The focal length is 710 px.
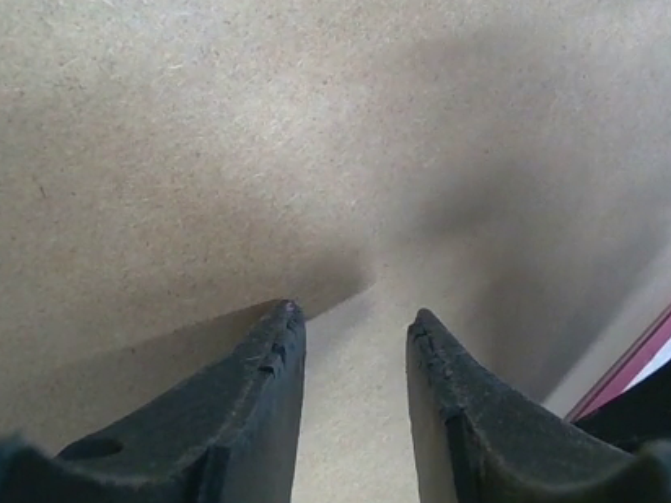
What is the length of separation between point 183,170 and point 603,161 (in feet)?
0.399

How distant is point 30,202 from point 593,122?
0.136 m

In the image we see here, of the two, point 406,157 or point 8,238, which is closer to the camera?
point 8,238

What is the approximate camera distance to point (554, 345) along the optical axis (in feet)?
0.736

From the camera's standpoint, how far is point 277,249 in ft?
0.461

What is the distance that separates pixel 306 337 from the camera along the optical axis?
157mm

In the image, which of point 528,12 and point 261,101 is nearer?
point 261,101

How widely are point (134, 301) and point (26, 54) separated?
47 mm

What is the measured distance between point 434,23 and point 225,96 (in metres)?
0.045

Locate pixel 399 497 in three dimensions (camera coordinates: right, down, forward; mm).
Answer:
(20, 75, 215)

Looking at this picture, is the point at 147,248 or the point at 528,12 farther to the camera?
the point at 528,12

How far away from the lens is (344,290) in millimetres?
157

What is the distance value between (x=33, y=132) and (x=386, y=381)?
0.110m

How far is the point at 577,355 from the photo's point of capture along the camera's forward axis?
0.237 meters

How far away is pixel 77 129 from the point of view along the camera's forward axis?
0.107 metres

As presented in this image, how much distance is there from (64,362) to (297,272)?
0.155 ft

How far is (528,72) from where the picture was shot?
156 mm

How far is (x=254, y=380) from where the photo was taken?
0.099 m

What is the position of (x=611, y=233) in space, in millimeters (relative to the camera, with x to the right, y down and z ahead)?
(84, -5, 210)

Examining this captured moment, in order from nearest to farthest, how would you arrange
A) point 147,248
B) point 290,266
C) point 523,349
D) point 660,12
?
point 147,248, point 290,266, point 660,12, point 523,349

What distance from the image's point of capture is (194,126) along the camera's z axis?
117 mm

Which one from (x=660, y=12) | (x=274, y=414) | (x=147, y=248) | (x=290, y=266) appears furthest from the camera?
(x=660, y=12)

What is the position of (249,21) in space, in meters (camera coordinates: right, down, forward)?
(-0.014, -0.037, 0.114)
